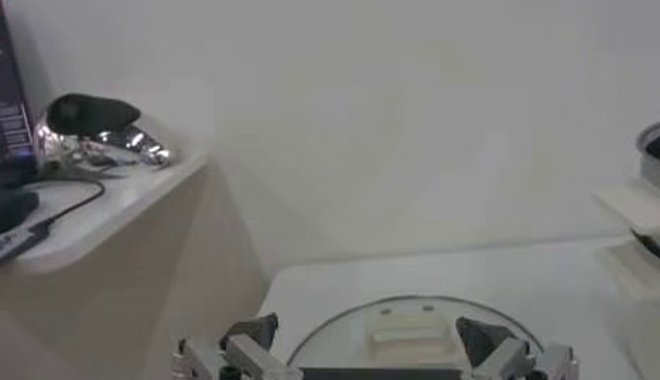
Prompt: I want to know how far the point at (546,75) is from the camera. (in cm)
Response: 61.2 cm

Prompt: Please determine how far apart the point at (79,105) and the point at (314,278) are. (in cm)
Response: 40.3 cm

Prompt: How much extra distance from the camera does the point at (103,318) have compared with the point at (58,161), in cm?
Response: 18.8 cm

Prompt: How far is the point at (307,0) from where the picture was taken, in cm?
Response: 62.9 cm

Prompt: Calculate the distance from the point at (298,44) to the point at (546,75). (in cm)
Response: 33.6 cm

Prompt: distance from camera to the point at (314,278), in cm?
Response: 69.8 cm

